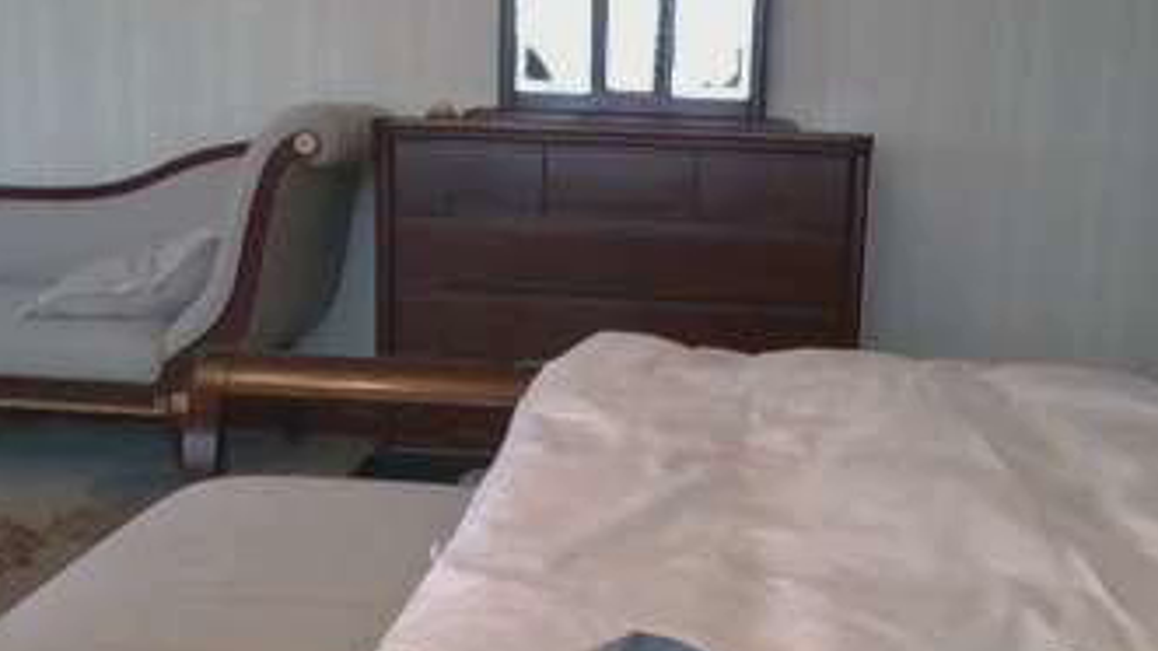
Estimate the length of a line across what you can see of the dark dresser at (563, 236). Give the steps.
Actual size ≈ 113.4 cm
Edge pixels: (379, 236), (862, 236)
Size in the image = 862 − 379 = 483 px
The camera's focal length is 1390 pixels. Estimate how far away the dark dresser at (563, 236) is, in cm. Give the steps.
Depth = focal length × actual size / size in the image = 1390 × 113.4 / 483 = 326.3 cm
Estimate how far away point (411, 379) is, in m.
1.827
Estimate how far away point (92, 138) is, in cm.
370.1
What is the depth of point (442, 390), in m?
1.812
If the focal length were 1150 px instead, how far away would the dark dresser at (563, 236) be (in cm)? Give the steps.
Depth = focal length × actual size / size in the image = 1150 × 113.4 / 483 = 270.0 cm
